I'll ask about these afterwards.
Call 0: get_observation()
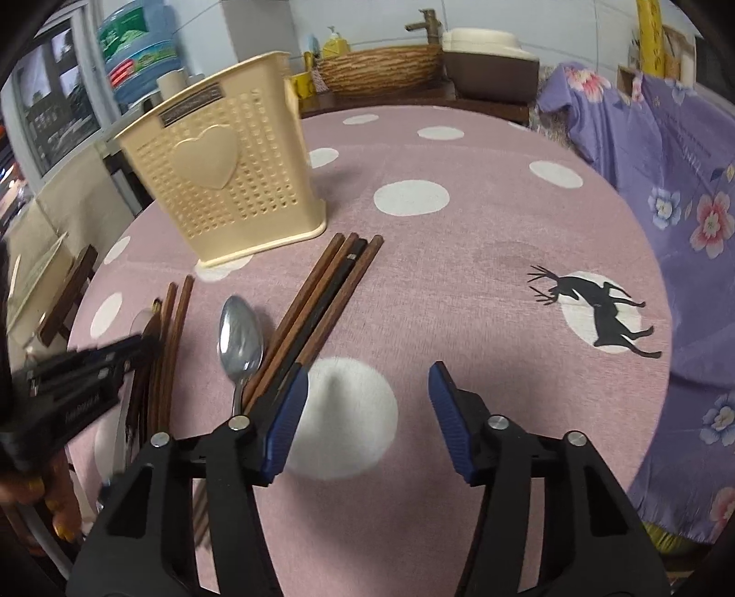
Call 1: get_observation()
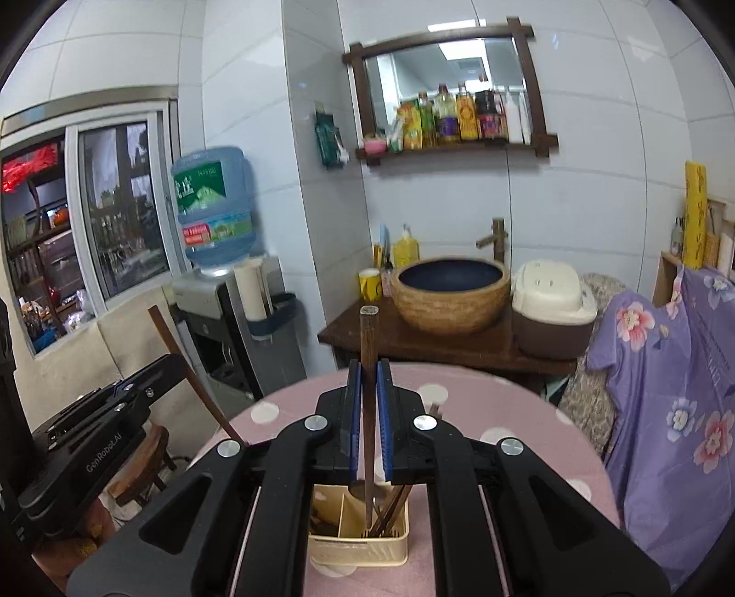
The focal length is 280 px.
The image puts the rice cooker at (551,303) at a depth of 53.1 centimetres.
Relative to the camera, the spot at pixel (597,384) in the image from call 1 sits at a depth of 53.7 centimetres.
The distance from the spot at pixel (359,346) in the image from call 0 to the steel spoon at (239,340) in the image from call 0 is 7.1 centimetres.
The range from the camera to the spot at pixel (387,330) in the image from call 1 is 87.8 centimetres.
